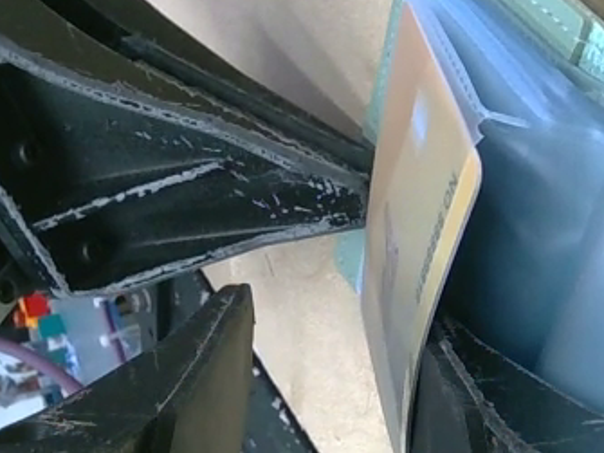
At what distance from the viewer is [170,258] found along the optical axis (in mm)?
176

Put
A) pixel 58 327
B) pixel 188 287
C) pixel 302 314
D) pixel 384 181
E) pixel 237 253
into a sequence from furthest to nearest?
pixel 58 327
pixel 188 287
pixel 302 314
pixel 237 253
pixel 384 181

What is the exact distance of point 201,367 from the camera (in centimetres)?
9.7

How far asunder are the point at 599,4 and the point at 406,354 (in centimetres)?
6.7

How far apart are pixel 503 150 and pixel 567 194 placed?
1.3 centimetres

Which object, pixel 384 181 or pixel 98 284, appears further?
pixel 98 284

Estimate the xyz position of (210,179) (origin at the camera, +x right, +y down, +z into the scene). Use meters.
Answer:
(-0.021, -0.011, 0.165)

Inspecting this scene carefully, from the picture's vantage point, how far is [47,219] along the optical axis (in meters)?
0.17

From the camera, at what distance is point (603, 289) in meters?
0.10

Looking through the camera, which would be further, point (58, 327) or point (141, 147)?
point (58, 327)

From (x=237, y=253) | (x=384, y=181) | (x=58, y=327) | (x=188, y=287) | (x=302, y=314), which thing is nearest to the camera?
(x=384, y=181)

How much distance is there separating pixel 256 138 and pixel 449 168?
56 mm

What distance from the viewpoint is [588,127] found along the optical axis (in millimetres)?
101

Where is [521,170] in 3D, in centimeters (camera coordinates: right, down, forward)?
(3.6, -0.9, 11.3)

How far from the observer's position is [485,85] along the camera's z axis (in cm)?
11.6

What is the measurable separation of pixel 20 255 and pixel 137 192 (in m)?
0.03

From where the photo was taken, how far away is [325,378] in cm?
23.3

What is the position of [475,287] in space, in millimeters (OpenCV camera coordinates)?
(33, 11, 133)

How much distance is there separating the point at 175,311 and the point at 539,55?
0.28 m

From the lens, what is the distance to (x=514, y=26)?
0.390 feet

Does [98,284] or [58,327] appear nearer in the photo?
[98,284]

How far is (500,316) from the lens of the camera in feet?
0.42

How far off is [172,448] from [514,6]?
91 mm
